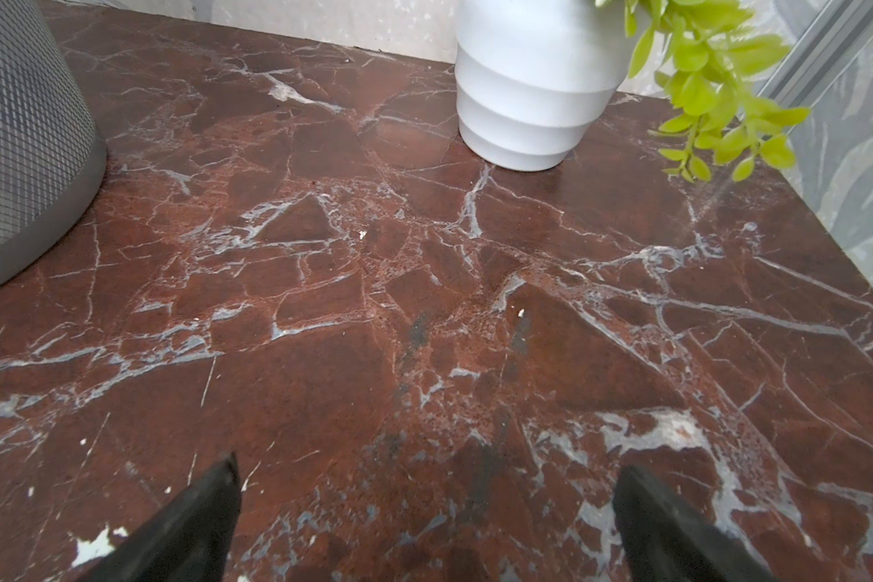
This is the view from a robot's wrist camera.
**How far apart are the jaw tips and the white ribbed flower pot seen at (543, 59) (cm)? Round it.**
My estimate: 21 cm.

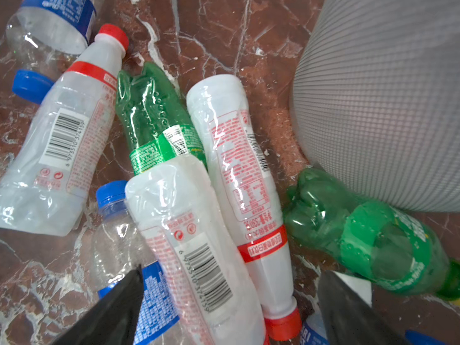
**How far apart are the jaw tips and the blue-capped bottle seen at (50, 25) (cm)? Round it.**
My estimate: 26 cm.

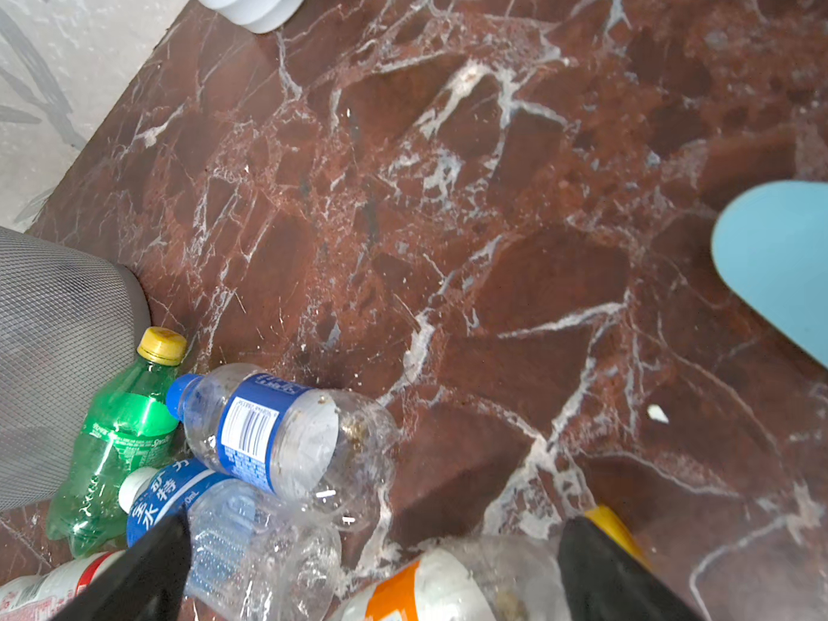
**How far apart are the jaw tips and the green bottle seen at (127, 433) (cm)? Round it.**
My estimate: 25 cm.

